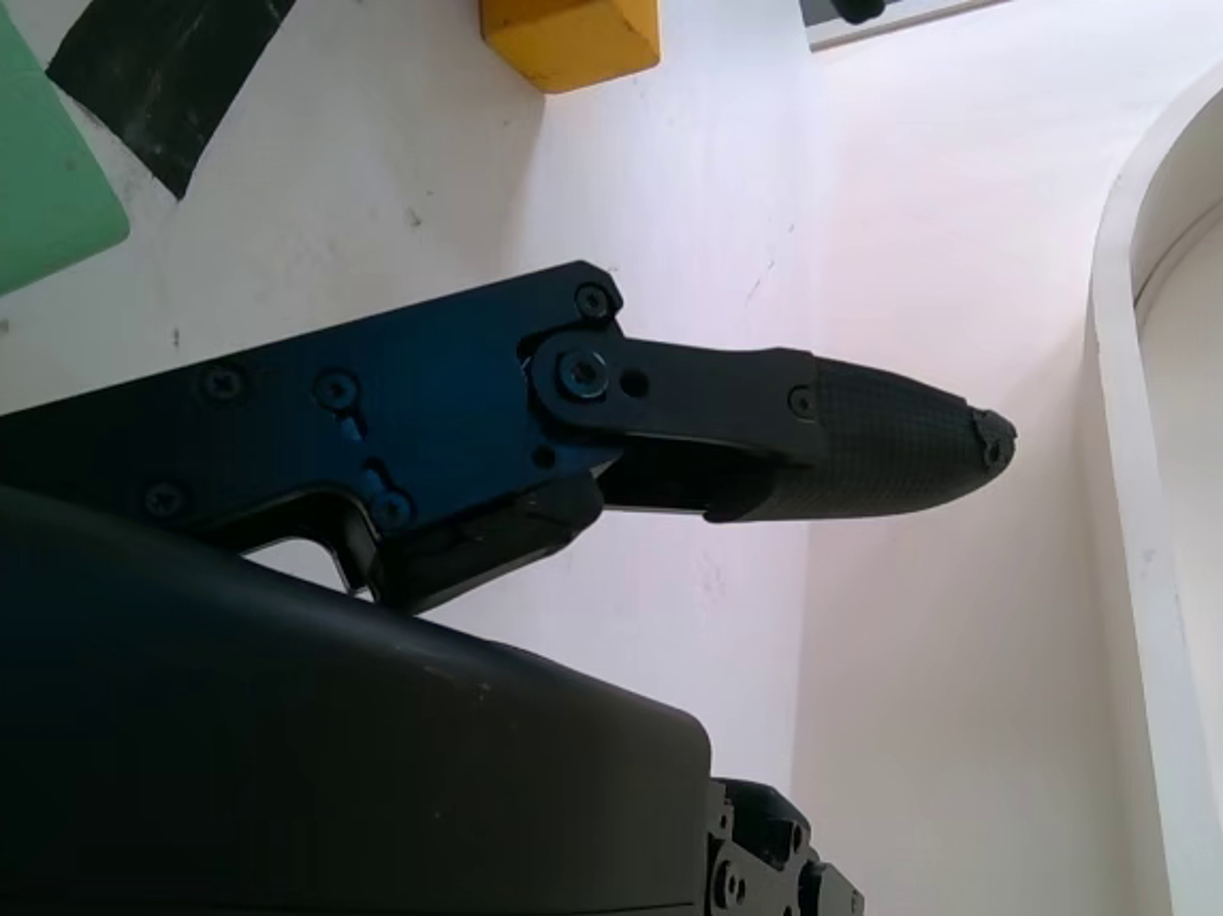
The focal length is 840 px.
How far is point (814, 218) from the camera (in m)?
0.68
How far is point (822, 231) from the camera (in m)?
0.71
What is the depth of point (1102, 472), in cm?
65.5
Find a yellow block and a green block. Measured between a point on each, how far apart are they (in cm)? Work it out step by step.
Yellow block: at (566, 37), depth ≈ 26.4 cm
Green block: at (7, 169), depth ≈ 10.2 cm
Gap in the image plane ≈ 12.1 cm
Depth gap = 26.4 − 10.2 = 16.2 cm
Distance = √(gap in the image plane² + depth gap²) = √(12.1² + 16.2²) = 20.2 cm
